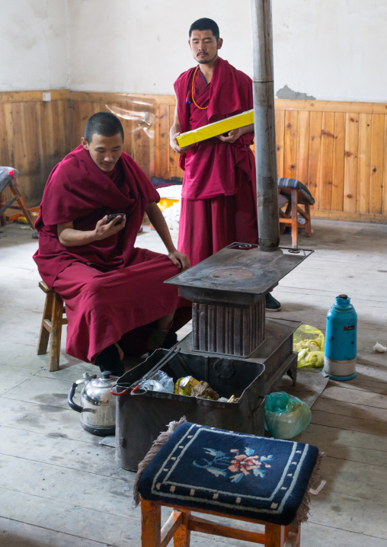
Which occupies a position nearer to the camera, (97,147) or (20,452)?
(20,452)

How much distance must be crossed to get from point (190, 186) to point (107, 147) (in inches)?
38.8

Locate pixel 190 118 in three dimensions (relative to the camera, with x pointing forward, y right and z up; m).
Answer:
(3.85, -0.02, 0.94)

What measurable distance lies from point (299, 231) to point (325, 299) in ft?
6.30

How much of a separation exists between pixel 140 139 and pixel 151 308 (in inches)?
177

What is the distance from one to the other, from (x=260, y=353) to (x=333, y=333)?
1.69 ft

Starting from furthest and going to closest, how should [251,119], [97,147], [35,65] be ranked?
1. [35,65]
2. [251,119]
3. [97,147]

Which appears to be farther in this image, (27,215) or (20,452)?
(27,215)

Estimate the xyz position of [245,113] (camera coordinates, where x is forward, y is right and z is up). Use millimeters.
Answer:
(3602, 296, 910)

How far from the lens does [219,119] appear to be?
3744 mm

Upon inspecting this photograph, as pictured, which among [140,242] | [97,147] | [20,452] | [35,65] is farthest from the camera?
[35,65]

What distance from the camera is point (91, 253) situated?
3.05 meters

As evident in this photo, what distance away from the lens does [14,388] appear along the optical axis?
2.96 metres

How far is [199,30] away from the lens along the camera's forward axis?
11.5 feet

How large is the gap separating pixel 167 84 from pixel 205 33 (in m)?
3.39

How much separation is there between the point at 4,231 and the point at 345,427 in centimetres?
437

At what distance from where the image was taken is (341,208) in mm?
6359

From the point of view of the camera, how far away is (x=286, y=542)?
1.70 metres

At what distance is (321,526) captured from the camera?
2000mm

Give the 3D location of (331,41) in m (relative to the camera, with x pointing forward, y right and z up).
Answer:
(5.97, 1.30, 2.18)

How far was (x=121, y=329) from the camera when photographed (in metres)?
2.72

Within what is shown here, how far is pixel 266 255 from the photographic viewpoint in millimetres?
2848

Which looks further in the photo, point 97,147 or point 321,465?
point 97,147
